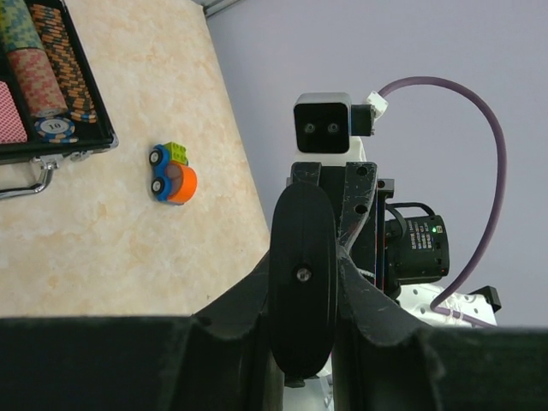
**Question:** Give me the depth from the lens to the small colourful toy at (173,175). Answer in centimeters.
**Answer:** 57.9

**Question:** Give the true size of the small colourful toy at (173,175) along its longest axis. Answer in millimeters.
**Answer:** 101

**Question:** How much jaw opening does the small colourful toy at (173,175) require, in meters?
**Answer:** 0.064

